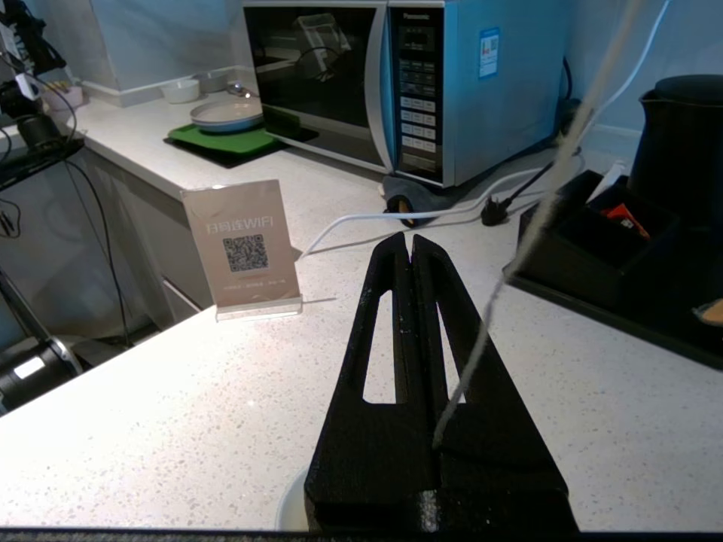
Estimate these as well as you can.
Question: Estimate depth: the surface at <697, 272>.
Answer: ~22 in

Question: How far into the scene is the kettle seen at <705, 150>, counting from the camera?
Answer: ~21 in

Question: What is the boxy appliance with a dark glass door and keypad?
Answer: Microwave

Question: how far is it the black tray seen at <637, 317> to the surface at <143, 440>
Answer: ~19 in

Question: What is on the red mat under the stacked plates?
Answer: The mat under the plates is green, not red.

Question: How much farther off is the surface at <402, 158> than the WiFi QR sign seen at <244, 249>?
Answer: ~9 in

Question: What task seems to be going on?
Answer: Reaching over a kitchen counter

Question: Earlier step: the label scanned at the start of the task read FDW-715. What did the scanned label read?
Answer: The scanned label read FDW-715.

